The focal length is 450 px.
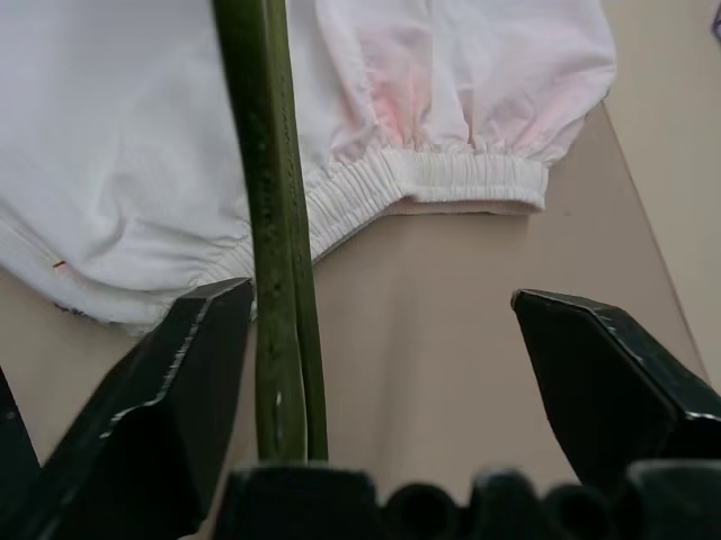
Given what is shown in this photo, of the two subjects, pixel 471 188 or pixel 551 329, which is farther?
pixel 471 188

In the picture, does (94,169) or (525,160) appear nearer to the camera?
(94,169)

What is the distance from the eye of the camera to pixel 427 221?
24.2 centimetres

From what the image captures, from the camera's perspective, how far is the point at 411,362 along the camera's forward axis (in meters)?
0.22

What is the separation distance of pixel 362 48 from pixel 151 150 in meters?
0.12

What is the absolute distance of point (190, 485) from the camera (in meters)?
0.06

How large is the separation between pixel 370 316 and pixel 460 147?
0.10 meters

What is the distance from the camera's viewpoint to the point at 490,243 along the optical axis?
0.839 ft

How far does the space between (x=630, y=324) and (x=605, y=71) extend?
272 millimetres

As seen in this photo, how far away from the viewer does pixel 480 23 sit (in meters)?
0.28

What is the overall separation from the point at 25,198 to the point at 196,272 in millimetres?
65

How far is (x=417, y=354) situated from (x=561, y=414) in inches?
5.51

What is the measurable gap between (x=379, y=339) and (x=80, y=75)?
6.79 inches

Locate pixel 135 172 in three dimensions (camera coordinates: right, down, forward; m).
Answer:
(-0.088, -0.038, 0.179)

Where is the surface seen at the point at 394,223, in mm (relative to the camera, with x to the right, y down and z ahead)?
(21, -23, 233)

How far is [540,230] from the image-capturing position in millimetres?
274

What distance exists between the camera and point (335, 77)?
0.741ft

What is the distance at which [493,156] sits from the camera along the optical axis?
0.812 feet

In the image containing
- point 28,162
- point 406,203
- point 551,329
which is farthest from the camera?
point 406,203

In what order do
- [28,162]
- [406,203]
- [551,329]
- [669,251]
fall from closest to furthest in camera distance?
[551,329] < [28,162] < [406,203] < [669,251]

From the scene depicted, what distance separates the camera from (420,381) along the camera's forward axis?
8.53 inches

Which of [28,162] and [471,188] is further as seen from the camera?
[471,188]

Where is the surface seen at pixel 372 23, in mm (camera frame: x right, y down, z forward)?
(9, -132, 240)
